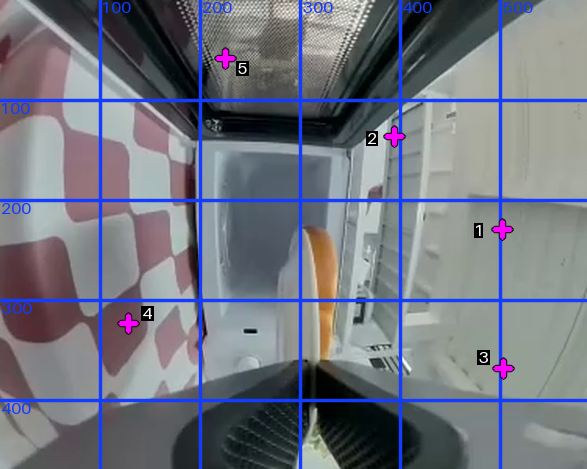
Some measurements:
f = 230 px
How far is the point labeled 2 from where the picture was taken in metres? 1.88 meters
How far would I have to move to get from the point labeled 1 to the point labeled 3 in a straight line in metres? 1.30 meters
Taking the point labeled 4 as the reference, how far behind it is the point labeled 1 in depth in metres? 1.48 meters
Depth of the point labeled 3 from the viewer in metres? 1.43 meters
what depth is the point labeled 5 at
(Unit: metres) 0.15 meters
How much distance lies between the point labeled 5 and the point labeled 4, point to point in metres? 0.26 meters
